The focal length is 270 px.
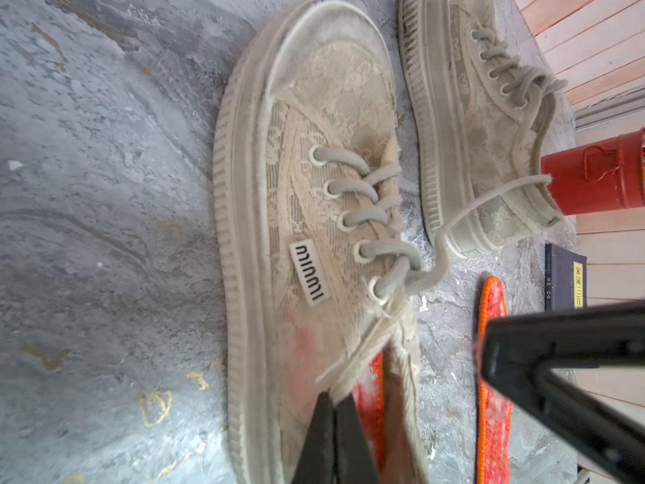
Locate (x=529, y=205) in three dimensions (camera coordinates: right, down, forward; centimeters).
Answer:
(14.9, -2.5, 18.8)

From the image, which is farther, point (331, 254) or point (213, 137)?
point (213, 137)

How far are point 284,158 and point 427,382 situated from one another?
21.5 centimetres

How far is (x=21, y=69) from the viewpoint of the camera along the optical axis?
10.6 centimetres

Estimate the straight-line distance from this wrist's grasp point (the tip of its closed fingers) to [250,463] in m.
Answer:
0.037

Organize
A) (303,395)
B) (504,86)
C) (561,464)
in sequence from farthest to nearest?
1. (561,464)
2. (504,86)
3. (303,395)

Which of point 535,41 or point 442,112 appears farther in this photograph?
point 535,41

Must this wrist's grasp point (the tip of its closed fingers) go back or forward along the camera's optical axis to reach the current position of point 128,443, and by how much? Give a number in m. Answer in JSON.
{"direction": "forward", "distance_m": 0.021}

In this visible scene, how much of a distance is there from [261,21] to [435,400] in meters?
0.294

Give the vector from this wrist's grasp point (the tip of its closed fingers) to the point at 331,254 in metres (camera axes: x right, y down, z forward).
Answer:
(-0.001, -0.048, 0.007)

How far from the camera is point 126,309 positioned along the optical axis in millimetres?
118

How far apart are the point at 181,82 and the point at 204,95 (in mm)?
10

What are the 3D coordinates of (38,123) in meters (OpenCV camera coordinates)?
(-0.106, -0.041, 0.107)

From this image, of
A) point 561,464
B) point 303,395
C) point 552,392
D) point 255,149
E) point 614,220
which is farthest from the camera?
point 614,220

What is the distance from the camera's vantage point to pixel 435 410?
9.18 inches

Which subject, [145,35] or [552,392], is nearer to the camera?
[552,392]

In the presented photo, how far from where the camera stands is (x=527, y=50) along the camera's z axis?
0.414 meters

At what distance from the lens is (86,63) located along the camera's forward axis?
4.57 inches

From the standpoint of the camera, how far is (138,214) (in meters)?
0.122

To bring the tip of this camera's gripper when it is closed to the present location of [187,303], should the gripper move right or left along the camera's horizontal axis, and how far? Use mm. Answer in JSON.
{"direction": "left", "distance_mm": 68}

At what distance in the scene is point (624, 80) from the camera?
531 millimetres

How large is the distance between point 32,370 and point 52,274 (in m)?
0.032

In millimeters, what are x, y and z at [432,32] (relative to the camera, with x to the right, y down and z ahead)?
(84, -149, 206)

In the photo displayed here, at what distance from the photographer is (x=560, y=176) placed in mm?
360

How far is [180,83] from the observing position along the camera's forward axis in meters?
0.135
